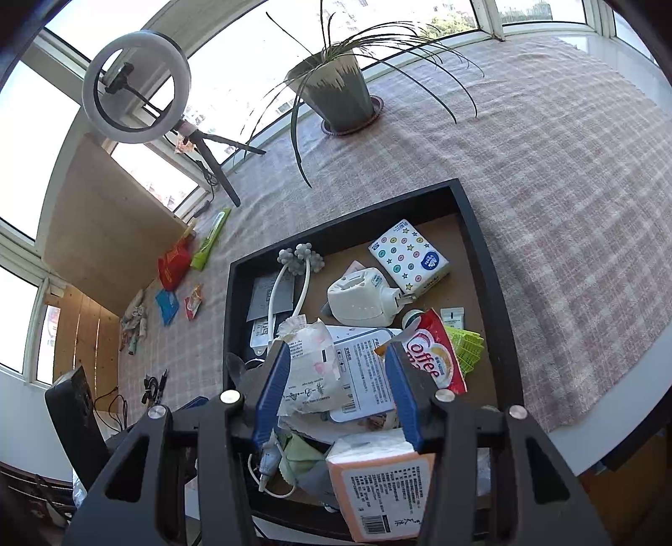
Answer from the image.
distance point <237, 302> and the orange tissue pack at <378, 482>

Around 280 mm.

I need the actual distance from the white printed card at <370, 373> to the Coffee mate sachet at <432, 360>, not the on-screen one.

My estimate is 53 mm.

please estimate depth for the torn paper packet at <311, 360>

202 mm, roughly.

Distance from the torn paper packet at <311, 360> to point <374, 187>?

That's roughly 253 mm.

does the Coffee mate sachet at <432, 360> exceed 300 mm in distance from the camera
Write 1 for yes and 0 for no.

0

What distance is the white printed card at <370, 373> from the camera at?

193 mm from the camera.

